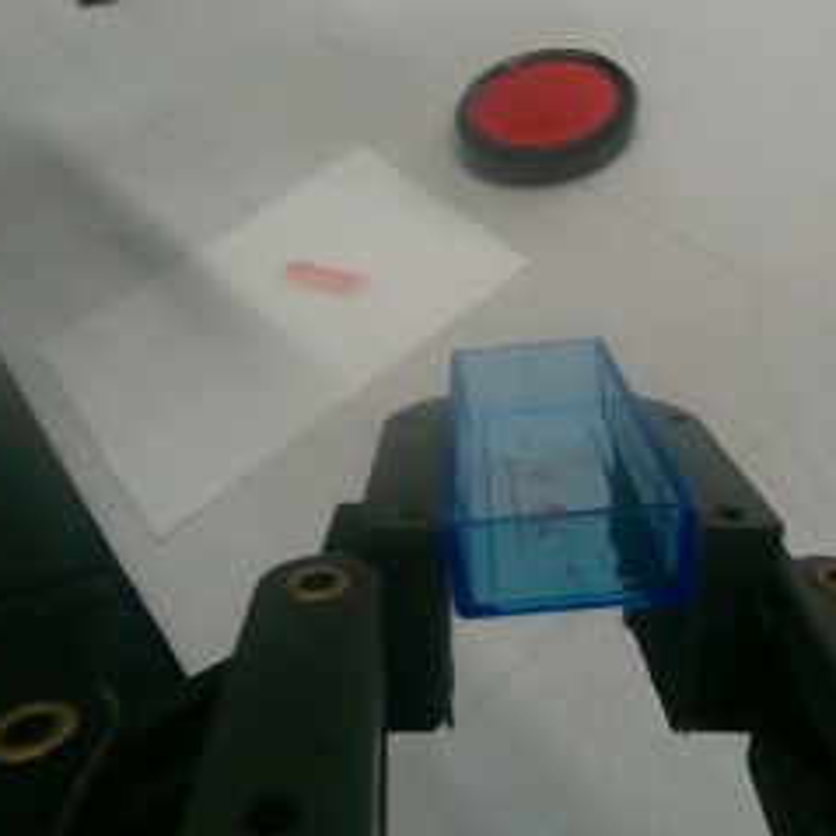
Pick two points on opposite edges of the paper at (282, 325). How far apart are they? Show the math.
True span ≈ 14.7 cm
Opposite edges: (100, 441), (461, 213)
Span in the image = sqrt((461 - 100)^2 + (441 - 213)^2) = 427 px
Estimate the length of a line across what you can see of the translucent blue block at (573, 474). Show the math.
True span ≈ 2.4 cm
Opposite edges: (451, 482), (675, 469)
Span in the image = sqrt((675 - 451)^2 + (482 - 469)^2) = 224 px
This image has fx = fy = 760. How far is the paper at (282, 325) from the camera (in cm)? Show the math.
Depth = focal length * true span / span in the image = 760 * 14.7 / 427 = 26.2 cm
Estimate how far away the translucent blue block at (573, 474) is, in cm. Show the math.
Depth = focal length * true span / span in the image = 760 * 2.4 / 224 = 8.1 cm
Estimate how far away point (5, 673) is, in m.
0.198
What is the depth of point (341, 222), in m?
0.288
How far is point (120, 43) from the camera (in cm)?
40.0
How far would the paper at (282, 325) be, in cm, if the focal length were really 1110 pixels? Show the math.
Depth = focal length * true span / span in the image = 1110 * 14.7 / 427 = 38.2 cm
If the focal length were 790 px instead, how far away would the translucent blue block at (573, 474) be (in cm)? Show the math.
Depth = focal length * true span / span in the image = 790 * 2.4 / 224 = 8.5 cm
